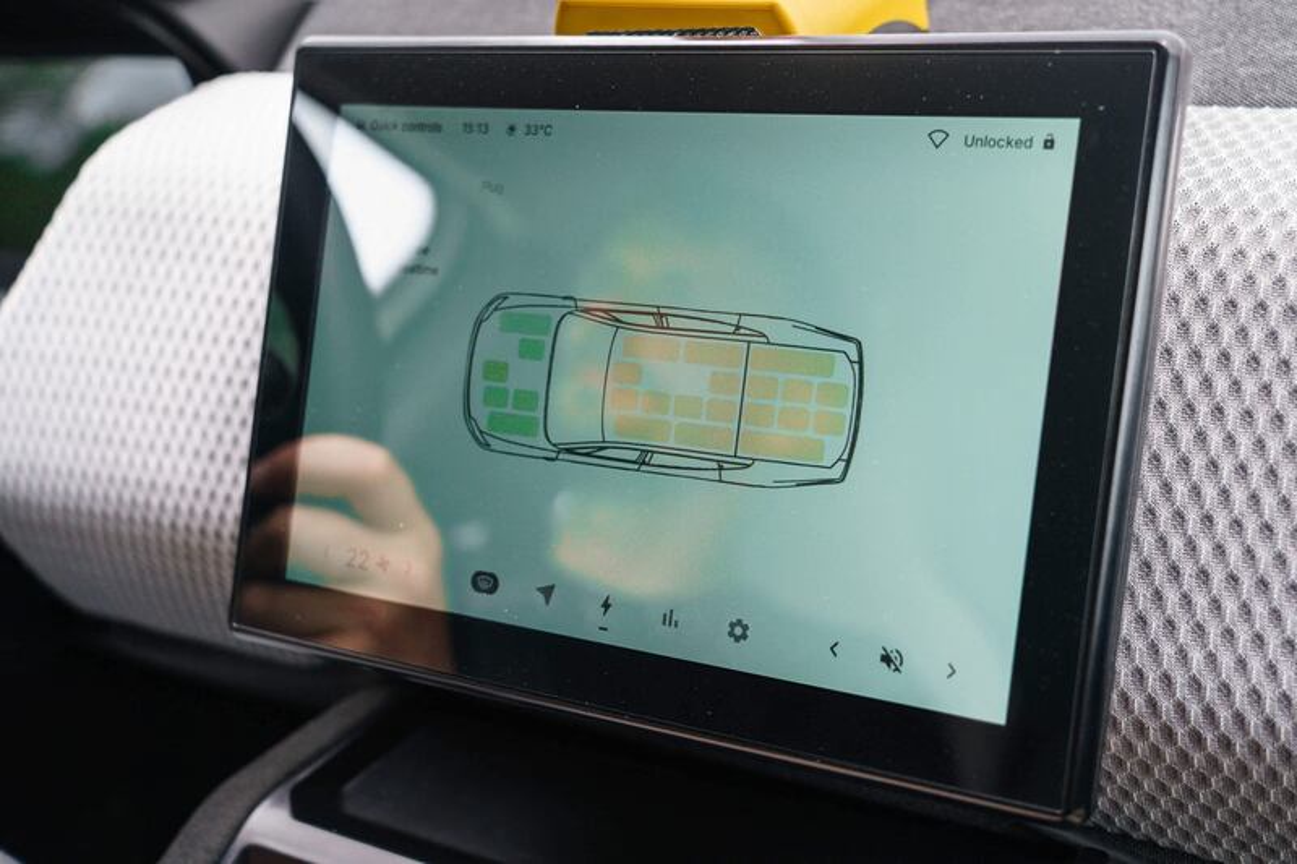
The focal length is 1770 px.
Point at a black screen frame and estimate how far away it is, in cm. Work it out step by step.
Pixel: (1067, 440)
Endpoints: (308, 44), (1112, 602)
Span in pixels = √((1112 − 308)² + (602 − 44)²) = 979 px
True span ≈ 26.5 cm
Distance = focal length × true span ÷ span in pixels = 1770 × 26.5 ÷ 979 = 47.9 cm
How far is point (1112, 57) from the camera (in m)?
0.464
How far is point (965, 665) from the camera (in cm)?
47.2
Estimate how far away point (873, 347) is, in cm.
48.7
